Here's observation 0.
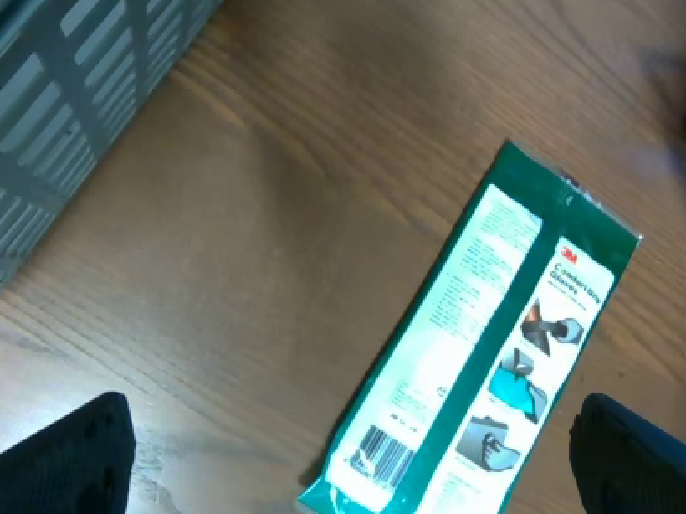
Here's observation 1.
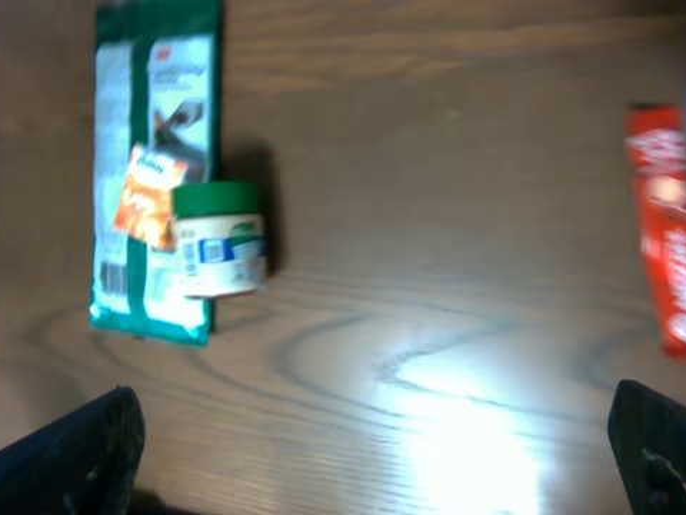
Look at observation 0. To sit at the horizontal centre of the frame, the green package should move left.
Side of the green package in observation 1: left.
